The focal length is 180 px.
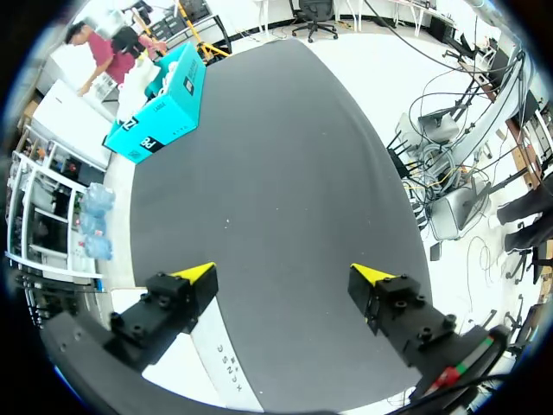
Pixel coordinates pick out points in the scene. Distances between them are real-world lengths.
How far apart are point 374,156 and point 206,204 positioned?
362mm

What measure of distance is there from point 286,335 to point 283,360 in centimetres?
6.1

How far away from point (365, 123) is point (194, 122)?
437 millimetres

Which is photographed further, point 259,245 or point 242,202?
point 242,202

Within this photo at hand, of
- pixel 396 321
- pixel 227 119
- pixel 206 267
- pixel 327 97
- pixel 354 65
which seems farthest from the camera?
pixel 354 65

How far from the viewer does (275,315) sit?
11.13 inches

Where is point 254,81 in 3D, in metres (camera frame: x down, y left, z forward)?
(-0.366, 0.078, 0.456)

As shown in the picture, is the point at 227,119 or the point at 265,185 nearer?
the point at 265,185

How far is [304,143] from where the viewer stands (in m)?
0.361

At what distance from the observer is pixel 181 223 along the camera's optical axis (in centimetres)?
37.1

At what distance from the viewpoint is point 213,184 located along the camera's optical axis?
1.242 feet

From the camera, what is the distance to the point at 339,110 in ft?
1.212

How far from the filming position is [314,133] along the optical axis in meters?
0.363

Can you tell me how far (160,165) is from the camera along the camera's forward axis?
1.449ft

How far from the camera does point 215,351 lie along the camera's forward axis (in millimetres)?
226

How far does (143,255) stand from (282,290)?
1.252 feet

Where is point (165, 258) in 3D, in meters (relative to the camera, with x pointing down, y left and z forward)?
(0.130, 0.274, 0.358)

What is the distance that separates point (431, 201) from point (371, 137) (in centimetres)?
79.6

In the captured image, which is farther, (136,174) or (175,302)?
(136,174)

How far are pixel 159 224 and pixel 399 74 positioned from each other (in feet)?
7.370

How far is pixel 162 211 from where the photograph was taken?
0.394m

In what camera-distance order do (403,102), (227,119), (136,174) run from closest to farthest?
(227,119) → (136,174) → (403,102)

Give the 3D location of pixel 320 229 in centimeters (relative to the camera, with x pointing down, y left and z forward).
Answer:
(4.5, -6.9, 30.9)
